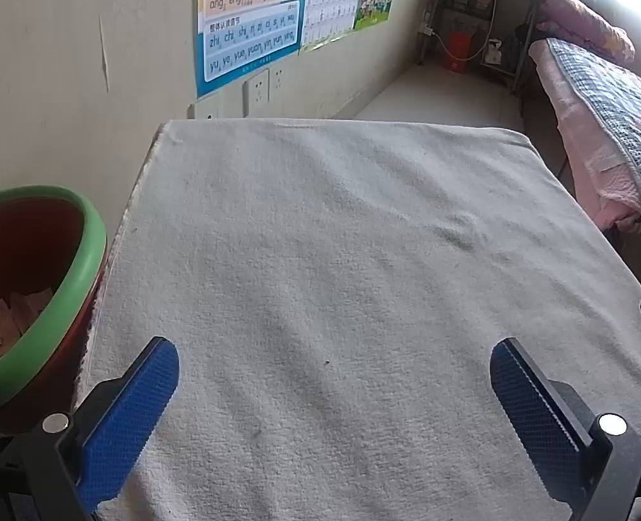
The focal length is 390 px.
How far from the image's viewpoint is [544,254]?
0.357 metres

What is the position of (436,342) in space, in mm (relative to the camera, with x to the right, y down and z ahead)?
(86, 62, 278)

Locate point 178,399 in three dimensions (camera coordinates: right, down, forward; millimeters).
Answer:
(-91, 90, 226)

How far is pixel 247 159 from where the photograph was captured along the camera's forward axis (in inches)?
16.55

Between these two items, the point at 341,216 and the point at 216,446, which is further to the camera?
the point at 341,216

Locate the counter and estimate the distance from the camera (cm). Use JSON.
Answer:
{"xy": [347, 251], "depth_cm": 33.5}

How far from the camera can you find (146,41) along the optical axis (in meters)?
0.475

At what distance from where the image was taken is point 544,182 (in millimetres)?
459

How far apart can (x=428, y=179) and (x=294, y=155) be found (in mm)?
157

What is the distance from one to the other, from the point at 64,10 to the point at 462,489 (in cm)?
61.5

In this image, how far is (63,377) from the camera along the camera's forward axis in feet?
0.738

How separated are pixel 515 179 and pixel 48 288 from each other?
593mm

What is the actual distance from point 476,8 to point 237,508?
2682mm

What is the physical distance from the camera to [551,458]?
68mm

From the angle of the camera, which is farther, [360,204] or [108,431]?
[360,204]

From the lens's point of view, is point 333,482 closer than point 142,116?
Yes

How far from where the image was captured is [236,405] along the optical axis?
0.756 ft

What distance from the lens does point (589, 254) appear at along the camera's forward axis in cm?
36.7
